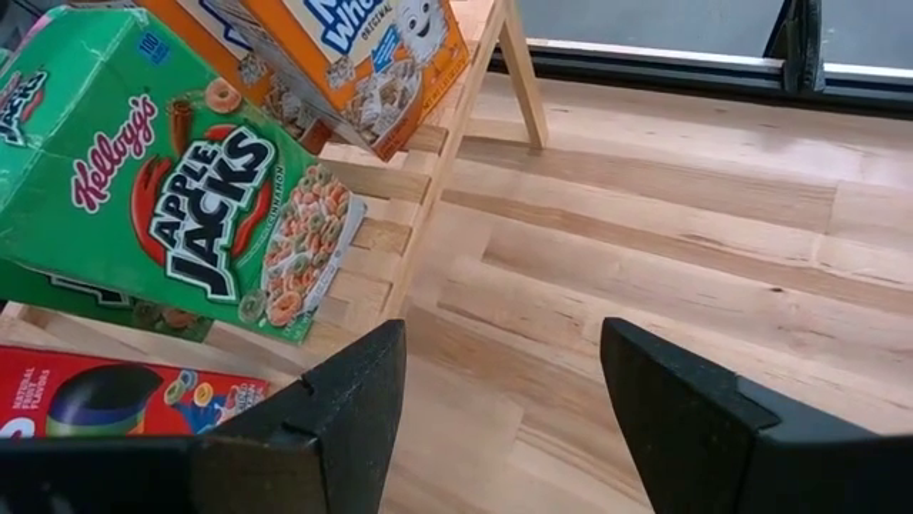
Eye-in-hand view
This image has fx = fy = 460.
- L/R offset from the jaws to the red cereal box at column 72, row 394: 12.5 centimetres left
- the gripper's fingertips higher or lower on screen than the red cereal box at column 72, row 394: higher
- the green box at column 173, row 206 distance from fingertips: 11.4 centimetres
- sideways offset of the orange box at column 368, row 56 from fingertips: 5.0 centimetres left
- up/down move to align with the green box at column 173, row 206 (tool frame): 2.0 centimetres up
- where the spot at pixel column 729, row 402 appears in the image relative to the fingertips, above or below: below
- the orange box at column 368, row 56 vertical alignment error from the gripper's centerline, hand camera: 6.6 centimetres up
